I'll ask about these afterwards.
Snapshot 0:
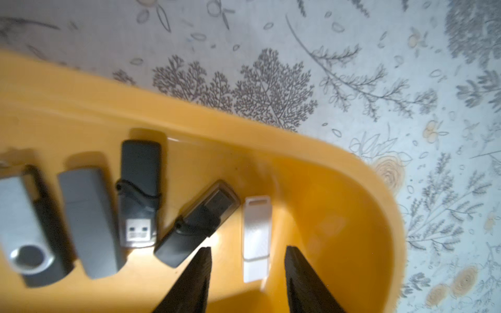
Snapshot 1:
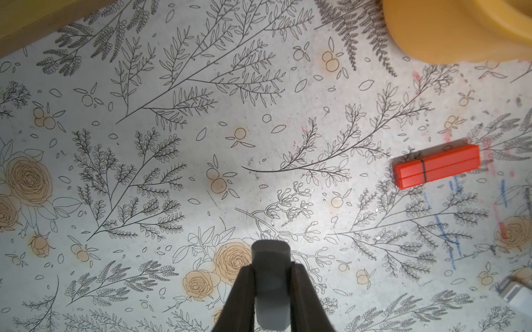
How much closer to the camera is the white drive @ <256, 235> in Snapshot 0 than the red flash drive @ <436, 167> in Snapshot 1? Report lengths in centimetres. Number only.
2.1
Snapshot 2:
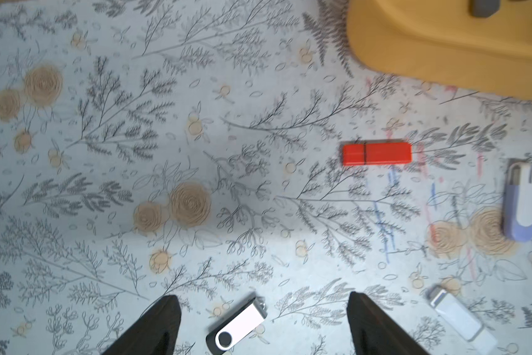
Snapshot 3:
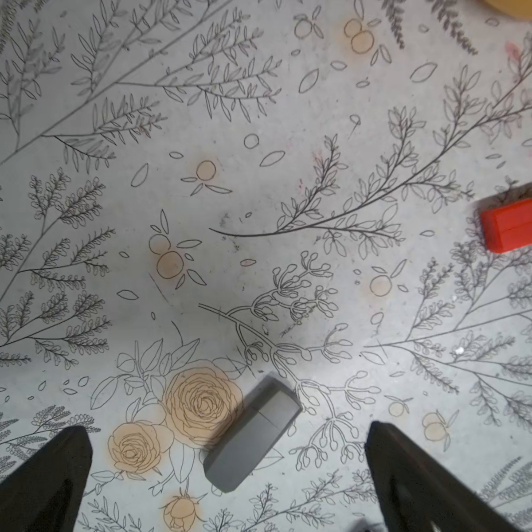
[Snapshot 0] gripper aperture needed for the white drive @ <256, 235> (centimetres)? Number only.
1.8
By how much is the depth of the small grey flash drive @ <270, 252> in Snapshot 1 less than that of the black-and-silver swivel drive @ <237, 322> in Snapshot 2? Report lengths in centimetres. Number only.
9.3
